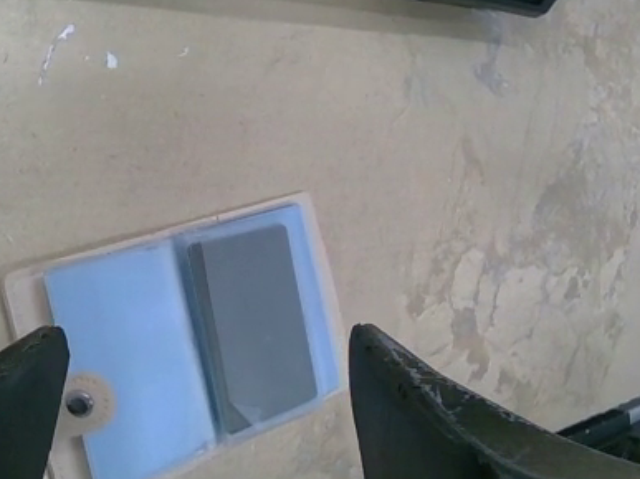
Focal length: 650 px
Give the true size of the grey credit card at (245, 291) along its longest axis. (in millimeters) approx. 85 millimeters
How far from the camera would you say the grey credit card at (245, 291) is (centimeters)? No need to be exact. approx. 29 centimeters
